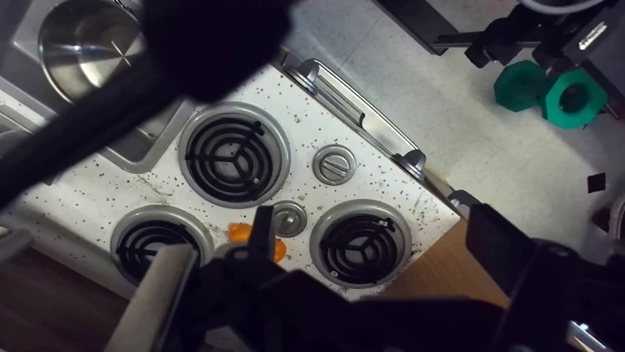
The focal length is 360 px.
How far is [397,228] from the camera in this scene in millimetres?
459

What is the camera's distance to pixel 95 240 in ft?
1.552

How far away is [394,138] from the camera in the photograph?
0.544m

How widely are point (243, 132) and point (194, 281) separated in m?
0.321

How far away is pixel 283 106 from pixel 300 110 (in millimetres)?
20

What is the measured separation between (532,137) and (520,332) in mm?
1049

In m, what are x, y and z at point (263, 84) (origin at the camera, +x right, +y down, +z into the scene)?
(-0.054, -0.104, 0.404)

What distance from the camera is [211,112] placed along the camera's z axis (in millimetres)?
409

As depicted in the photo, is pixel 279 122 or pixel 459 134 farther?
pixel 459 134

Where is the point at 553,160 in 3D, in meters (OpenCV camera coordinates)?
(0.659, -0.045, 0.976)

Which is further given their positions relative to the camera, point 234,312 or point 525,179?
point 525,179

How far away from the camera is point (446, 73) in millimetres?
903

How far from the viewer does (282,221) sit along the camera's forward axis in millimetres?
460

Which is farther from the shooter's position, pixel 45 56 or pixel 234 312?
pixel 45 56

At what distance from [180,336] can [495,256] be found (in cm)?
11.6

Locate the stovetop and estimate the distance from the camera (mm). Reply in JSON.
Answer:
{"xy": [299, 128], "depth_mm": 422}

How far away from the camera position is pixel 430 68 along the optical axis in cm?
89.7

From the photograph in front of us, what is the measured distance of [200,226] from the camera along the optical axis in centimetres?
46.2
